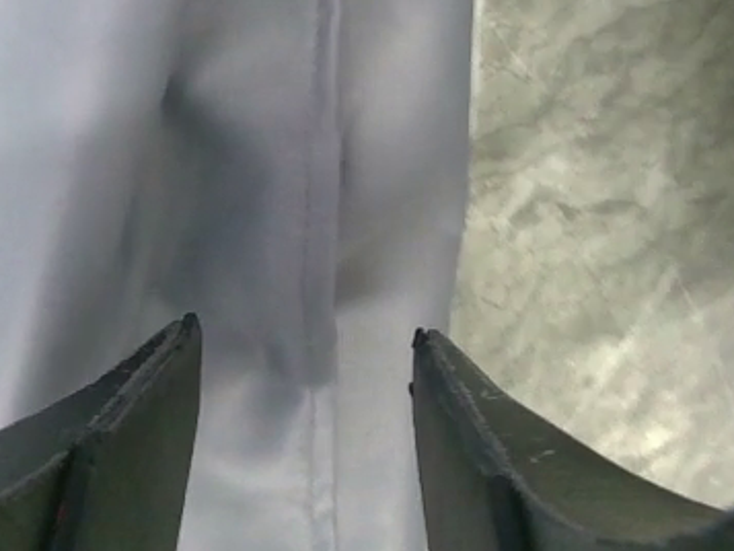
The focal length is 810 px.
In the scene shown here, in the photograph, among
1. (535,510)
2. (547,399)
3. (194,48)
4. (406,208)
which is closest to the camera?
(535,510)

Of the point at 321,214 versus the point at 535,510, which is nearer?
the point at 535,510

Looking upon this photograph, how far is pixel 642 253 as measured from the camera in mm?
246

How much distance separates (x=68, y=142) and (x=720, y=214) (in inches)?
7.84

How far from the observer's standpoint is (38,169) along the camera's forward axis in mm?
157

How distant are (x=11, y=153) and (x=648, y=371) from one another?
7.83 inches

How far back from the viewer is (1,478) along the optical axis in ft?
0.256

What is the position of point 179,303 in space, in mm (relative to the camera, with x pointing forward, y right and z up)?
(184, -43, -6)

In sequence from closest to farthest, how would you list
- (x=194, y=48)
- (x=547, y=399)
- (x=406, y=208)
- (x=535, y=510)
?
(x=535, y=510) < (x=194, y=48) < (x=406, y=208) < (x=547, y=399)

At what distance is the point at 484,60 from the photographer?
0.670 feet

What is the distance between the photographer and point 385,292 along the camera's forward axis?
0.208 m

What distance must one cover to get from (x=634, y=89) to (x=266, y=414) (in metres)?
0.136

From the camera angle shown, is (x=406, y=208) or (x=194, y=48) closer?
(x=194, y=48)

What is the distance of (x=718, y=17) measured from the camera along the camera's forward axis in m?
0.237

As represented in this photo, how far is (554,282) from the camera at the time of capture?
233 millimetres

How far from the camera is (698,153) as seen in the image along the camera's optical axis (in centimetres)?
24.7

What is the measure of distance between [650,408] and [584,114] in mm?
102

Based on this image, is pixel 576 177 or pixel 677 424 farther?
pixel 677 424

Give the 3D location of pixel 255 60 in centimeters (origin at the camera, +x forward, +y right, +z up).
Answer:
(17.7, -2.5, 4.8)

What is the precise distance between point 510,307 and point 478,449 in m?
0.140

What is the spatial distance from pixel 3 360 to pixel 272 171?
0.071 meters

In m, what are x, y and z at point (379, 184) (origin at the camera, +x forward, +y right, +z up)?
(0.199, 0.003, 0.023)

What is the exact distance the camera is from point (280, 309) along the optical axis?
195mm
